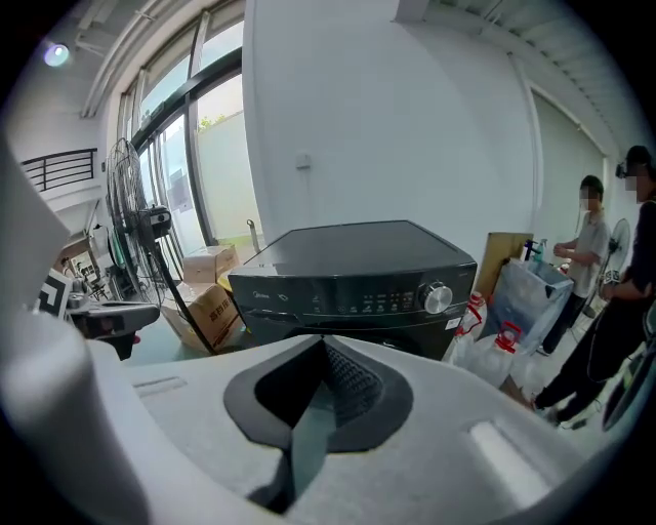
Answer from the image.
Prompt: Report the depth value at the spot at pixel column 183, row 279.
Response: It's 44in away.

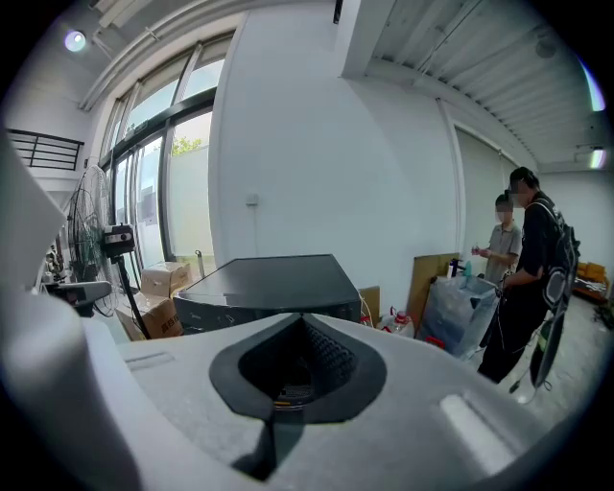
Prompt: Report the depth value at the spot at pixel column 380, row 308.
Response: It's 46in away.

